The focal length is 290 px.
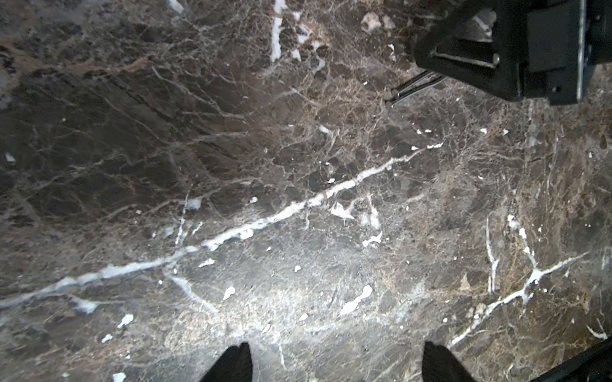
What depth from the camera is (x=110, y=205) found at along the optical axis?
168 mm

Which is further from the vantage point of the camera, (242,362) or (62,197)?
(62,197)

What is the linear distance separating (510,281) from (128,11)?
1.196 ft

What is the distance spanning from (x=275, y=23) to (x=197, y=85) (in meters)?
0.061

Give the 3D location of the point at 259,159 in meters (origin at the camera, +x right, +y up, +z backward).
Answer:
(-0.029, 0.019, -0.189)

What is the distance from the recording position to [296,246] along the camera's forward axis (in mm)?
200

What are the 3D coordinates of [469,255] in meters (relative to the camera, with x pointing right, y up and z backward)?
(0.152, -0.056, -0.251)

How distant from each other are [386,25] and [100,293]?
0.797 feet

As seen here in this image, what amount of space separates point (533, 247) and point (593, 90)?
0.188 m

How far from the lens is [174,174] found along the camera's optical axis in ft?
0.576

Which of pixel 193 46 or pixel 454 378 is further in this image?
pixel 193 46

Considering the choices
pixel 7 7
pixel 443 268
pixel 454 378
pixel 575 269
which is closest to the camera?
pixel 454 378

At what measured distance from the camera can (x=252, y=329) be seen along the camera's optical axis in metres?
0.195

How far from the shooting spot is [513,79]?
0.153 meters

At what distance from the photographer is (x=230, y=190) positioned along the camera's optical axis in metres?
0.186

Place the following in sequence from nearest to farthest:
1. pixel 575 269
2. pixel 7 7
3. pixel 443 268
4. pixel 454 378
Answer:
1. pixel 454 378
2. pixel 7 7
3. pixel 443 268
4. pixel 575 269

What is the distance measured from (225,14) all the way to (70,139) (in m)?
0.104

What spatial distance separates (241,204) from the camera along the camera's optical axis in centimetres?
18.8

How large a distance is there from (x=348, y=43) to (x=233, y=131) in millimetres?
99

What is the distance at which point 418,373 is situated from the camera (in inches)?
9.49

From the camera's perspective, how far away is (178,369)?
182mm

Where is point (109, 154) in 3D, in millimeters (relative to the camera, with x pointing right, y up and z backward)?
(-102, 18, -166)

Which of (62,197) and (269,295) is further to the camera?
(269,295)
